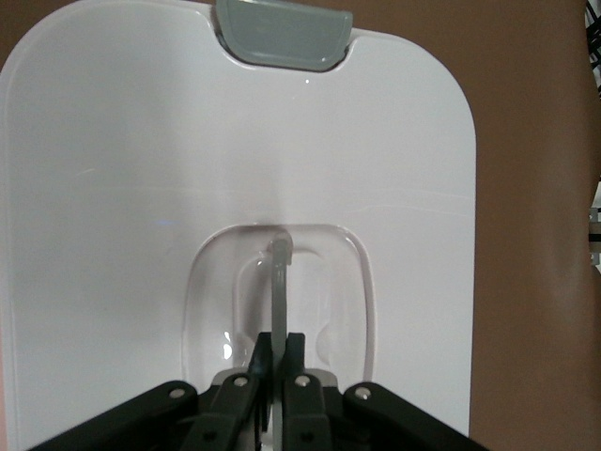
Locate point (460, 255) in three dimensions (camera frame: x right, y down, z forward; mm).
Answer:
(88, 14, 202)

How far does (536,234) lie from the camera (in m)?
0.463

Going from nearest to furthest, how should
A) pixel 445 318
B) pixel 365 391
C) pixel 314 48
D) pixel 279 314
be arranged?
1. pixel 365 391
2. pixel 279 314
3. pixel 314 48
4. pixel 445 318

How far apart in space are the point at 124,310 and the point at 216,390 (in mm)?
67

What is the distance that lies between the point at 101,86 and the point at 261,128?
2.84 inches

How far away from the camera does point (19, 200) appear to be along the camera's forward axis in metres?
0.147

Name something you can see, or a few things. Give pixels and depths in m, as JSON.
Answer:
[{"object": "thin upright handle bar", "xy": [279, 290], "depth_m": 0.149}]

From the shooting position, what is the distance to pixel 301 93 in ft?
0.599

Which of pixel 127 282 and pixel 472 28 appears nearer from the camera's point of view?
pixel 127 282

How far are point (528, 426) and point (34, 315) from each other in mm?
546

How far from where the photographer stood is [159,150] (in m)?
0.168

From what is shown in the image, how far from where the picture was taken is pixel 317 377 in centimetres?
12.6

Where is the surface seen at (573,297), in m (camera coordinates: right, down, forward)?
(0.362, 0.091, 0.483)

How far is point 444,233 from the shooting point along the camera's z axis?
0.658 feet

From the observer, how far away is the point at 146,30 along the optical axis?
16.3 cm

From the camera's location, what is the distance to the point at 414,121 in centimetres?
19.7

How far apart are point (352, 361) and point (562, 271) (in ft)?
1.397

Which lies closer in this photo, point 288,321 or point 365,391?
point 365,391
